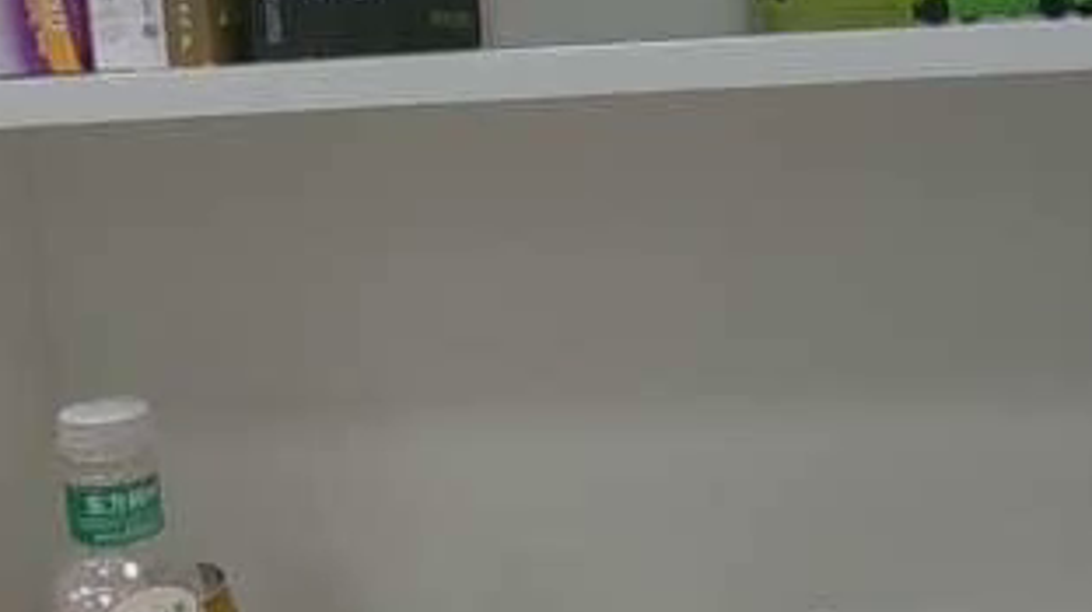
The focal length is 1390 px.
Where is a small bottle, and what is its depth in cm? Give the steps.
Location: (110, 466)
Endpoints: (68, 519), (162, 519)
Size in pixels = 162 - 68 = 94 px
Real size ≈ 3.7 cm
Distance = focal length × real size / size in pixels = 1390 × 3.7 / 94 = 54.7 cm
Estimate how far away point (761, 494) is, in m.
0.743
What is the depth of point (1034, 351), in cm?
71.6
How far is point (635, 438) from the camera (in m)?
0.742
